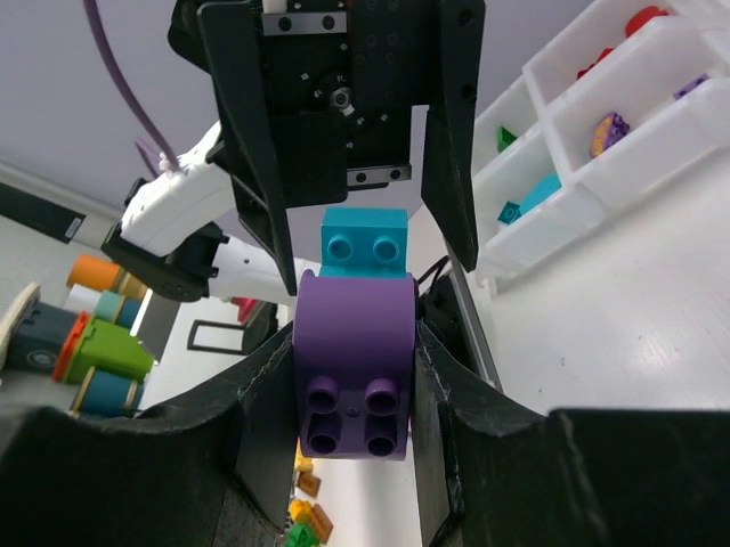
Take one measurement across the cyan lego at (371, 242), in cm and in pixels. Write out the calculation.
Real size ~ 2.6 cm
Opposite edges: (322, 241), (406, 244)
Apparent size = sqrt((406 - 322)**2 + (244 - 241)**2) = 84 px
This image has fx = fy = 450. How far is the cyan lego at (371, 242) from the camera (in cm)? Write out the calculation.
Distance = focal length * real size / apparent size = 450 * 2.6 / 84 = 13.9 cm
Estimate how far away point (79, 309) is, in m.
2.371
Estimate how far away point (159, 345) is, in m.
0.937
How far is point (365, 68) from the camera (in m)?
0.212
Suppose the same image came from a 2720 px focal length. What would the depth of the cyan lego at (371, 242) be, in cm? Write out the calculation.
Distance = focal length * real size / apparent size = 2720 * 2.6 / 84 = 84.2 cm
